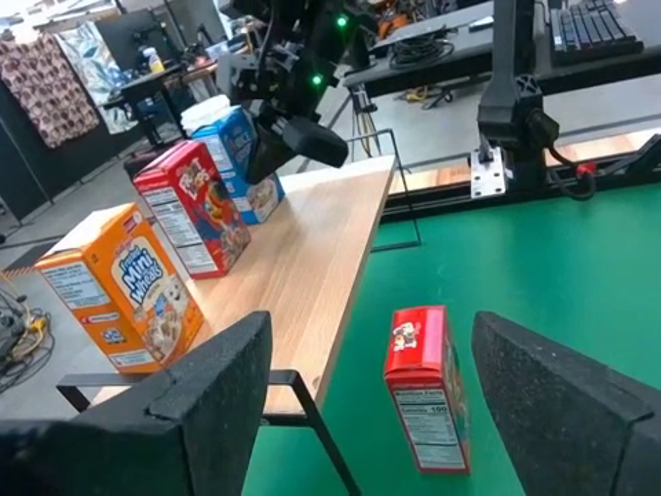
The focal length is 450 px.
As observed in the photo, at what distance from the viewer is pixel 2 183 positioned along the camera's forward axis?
458.2 cm

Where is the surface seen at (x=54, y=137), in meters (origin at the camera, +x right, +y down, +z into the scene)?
(-3.125, -1.254, 5.036)

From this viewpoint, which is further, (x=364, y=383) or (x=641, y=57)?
(x=641, y=57)

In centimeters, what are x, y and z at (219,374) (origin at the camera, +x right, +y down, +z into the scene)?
(-1.8, 2.0, 7.2)

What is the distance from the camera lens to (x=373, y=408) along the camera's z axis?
1.450 ft

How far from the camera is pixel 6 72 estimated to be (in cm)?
464.6

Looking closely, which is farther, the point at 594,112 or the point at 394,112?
the point at 394,112

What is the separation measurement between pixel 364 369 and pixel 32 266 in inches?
156.32

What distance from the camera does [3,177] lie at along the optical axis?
4.584 m

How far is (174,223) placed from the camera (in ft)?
1.410

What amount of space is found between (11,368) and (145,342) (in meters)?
2.689

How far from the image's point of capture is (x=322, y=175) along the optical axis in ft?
1.979

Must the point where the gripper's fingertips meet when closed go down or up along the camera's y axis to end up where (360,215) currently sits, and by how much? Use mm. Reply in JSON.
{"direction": "up", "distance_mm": 54}

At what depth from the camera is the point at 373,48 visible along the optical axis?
46.03 inches

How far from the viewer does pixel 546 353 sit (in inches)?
3.16

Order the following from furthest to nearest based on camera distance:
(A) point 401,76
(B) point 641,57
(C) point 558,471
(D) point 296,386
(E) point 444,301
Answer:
(A) point 401,76, (B) point 641,57, (E) point 444,301, (D) point 296,386, (C) point 558,471

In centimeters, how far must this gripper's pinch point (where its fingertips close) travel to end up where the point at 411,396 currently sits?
23.1

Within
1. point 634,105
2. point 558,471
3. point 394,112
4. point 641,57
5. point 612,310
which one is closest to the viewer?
point 558,471

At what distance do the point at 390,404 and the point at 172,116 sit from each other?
13.473 feet

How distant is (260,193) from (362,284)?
19.2 centimetres

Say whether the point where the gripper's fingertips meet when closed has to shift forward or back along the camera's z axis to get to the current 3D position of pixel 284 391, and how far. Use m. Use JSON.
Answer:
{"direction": "forward", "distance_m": 0.187}

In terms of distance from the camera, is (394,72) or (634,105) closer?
(394,72)

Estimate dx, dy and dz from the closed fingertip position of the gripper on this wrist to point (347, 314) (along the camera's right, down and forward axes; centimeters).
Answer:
(0.3, 3.3, 24.6)

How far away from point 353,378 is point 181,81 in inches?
159.79

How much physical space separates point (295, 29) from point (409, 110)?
12.022 ft

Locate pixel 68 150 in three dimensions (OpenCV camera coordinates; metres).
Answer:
(-3.050, -1.128, 5.176)

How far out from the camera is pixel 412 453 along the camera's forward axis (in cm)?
35.9
